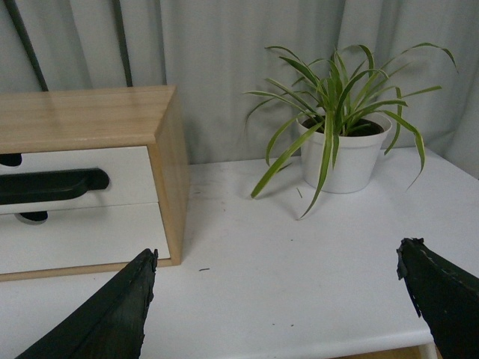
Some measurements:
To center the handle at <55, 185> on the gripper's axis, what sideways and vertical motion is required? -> left by 0.217 m, down by 0.100 m
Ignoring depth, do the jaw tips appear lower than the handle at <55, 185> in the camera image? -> yes
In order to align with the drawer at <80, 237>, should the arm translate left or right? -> left
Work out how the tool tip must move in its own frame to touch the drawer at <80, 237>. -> left by 0.228 m, down by 0.199 m, forward by 0.239 m
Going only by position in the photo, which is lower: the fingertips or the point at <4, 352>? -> the point at <4, 352>
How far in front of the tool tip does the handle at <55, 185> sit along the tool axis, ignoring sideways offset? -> around 0.212 m
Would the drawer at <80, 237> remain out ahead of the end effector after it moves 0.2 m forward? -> yes
